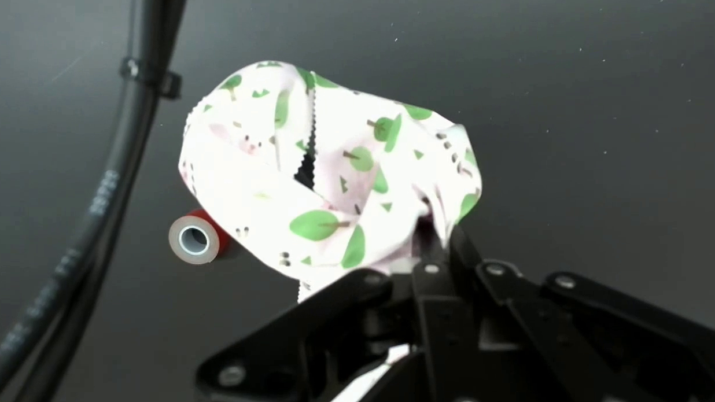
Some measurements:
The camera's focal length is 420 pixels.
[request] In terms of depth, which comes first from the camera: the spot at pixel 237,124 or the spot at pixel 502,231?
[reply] The spot at pixel 237,124
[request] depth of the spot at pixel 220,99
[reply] ~18.9cm
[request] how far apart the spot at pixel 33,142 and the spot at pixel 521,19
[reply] ~48.7cm
